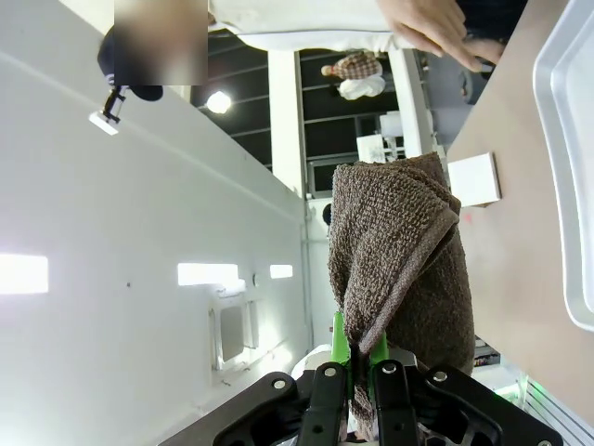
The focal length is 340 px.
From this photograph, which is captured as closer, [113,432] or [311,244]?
[113,432]

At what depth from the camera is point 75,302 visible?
5.205 feet

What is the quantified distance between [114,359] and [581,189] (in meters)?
2.241

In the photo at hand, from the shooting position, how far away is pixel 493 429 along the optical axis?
0.229 ft

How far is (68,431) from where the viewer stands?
131.1cm

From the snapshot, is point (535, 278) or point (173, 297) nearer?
point (535, 278)

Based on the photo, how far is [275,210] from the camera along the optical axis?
15.876 ft

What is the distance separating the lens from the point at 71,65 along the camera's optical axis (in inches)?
62.36

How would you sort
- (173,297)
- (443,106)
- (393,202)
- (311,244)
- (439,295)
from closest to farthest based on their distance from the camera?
1. (393,202)
2. (439,295)
3. (173,297)
4. (443,106)
5. (311,244)

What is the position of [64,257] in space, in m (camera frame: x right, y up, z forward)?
(-1.237, -0.133, 1.556)

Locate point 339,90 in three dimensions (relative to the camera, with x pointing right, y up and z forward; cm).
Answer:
(83.9, 252.6, 561.7)

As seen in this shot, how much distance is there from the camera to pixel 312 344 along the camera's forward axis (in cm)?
550.4

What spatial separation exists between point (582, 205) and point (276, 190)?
15.466 feet

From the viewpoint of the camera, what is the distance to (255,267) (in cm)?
396.3

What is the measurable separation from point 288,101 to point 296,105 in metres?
0.178

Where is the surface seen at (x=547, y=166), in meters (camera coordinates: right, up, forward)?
(0.385, 0.100, 0.402)

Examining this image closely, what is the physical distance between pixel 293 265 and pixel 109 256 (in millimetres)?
3596

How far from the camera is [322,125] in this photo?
599.9 centimetres

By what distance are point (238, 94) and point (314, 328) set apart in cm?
447.1

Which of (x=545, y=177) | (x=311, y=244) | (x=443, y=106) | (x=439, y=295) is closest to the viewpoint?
(x=439, y=295)

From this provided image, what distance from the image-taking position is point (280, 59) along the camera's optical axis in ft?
19.548

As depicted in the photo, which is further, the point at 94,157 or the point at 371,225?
the point at 94,157

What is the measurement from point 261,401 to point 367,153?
5339mm
